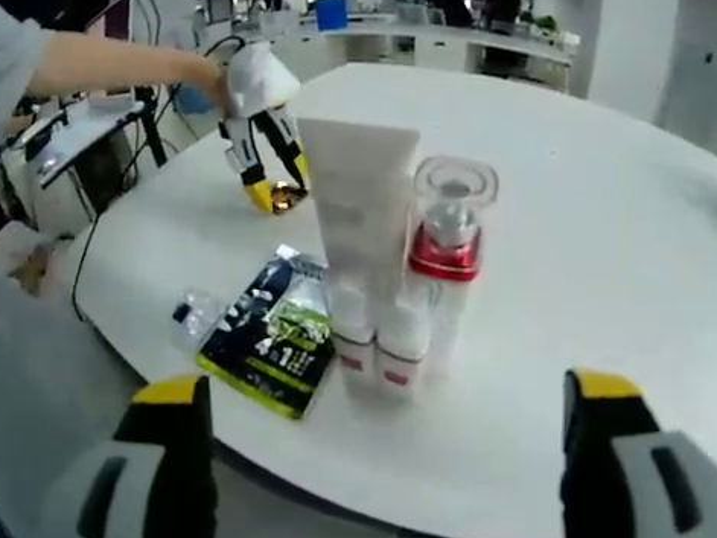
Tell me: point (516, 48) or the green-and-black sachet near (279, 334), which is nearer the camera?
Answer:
Pretty sure it's the green-and-black sachet near (279, 334).
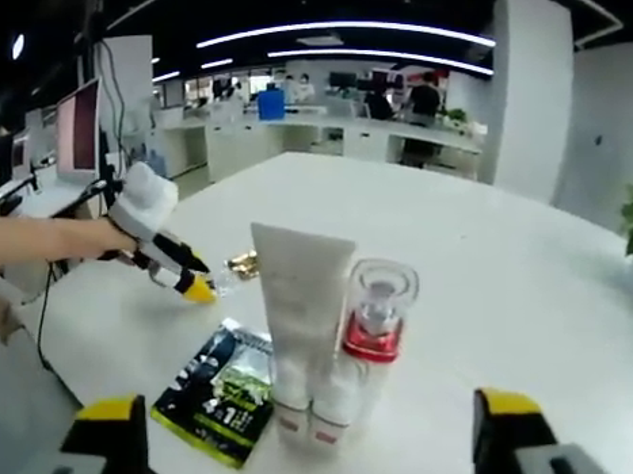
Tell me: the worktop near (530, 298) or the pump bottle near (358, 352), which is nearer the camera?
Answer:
Pretty sure it's the pump bottle.
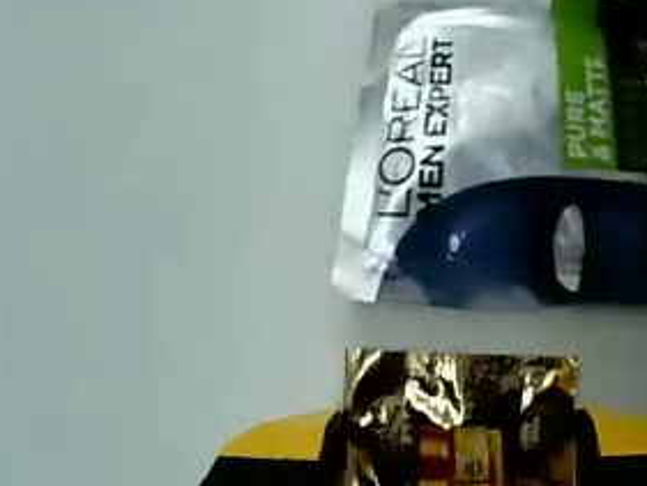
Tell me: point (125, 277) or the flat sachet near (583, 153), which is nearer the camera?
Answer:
Pretty sure it's the flat sachet near (583, 153).
